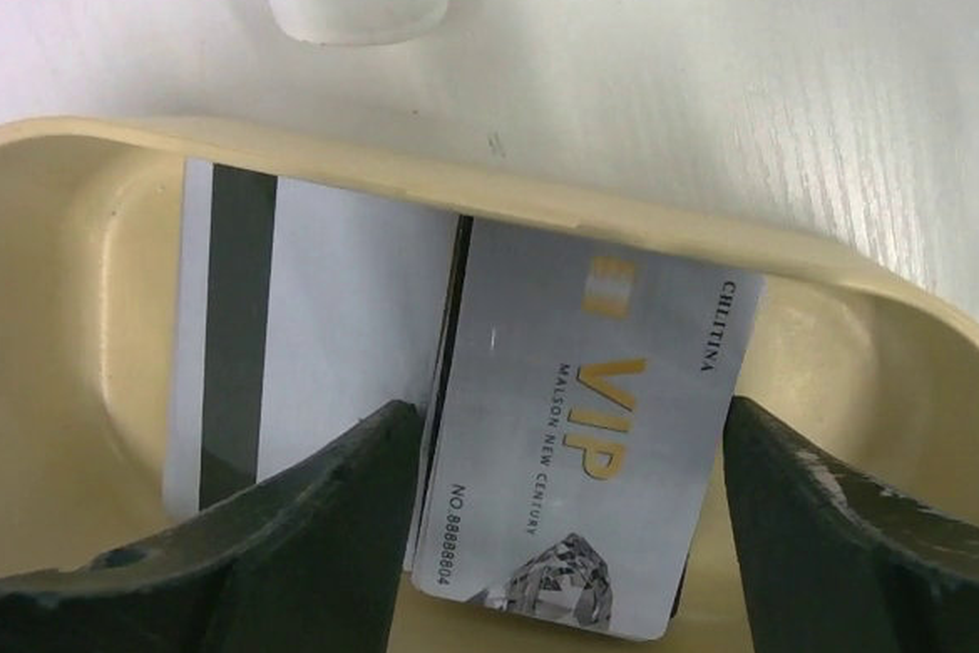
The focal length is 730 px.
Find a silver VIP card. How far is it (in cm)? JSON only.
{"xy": [594, 327], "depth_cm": 13.8}
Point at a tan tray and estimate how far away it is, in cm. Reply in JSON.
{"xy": [32, 246], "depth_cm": 13.5}
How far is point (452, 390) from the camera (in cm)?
14.1
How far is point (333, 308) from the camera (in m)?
0.15
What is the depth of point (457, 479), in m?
0.15
